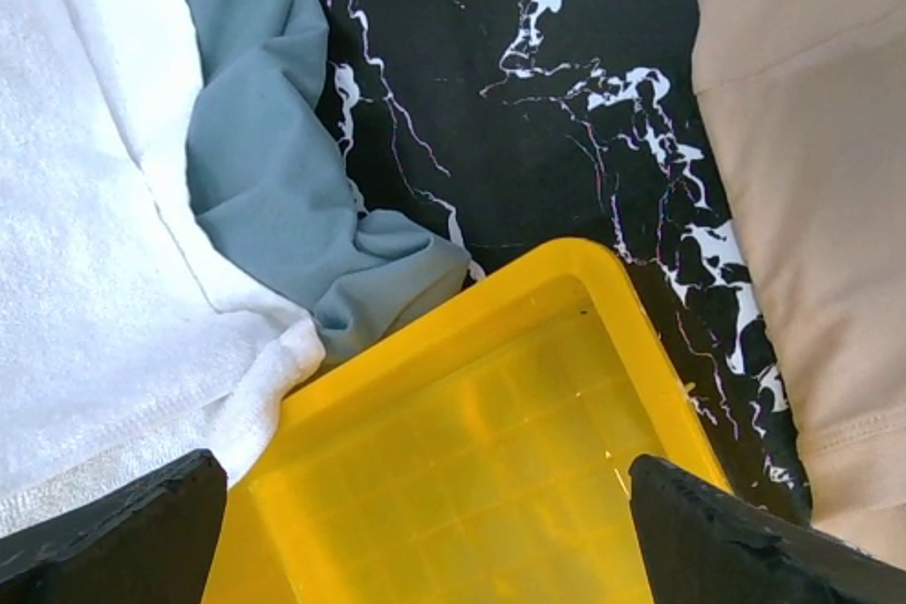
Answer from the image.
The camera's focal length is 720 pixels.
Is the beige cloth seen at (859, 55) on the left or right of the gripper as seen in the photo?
Right
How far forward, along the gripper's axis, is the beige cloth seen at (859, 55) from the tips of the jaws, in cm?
15.0 centimetres
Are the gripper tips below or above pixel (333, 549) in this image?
Above
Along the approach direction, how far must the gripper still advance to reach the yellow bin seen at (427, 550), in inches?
2.9 inches
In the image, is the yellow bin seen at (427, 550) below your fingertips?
Yes
